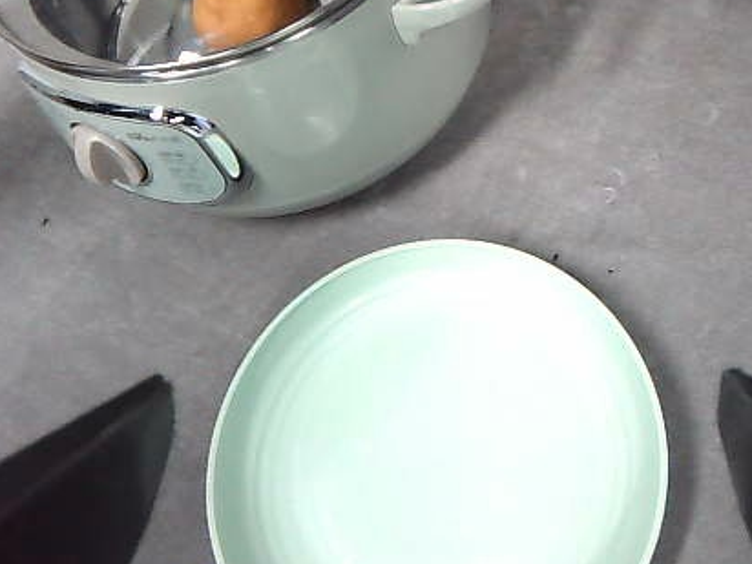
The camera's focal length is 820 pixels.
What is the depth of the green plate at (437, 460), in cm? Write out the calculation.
Physical size ≈ 19.7 cm
Edges: (212, 441), (665, 441)
Size in the image = 665 - 212 = 453 px
Distance = focal length * physical size / size in the image = 820 * 19.7 / 453 = 35.7 cm
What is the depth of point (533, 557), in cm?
34.3
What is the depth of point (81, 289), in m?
0.46
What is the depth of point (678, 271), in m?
0.40
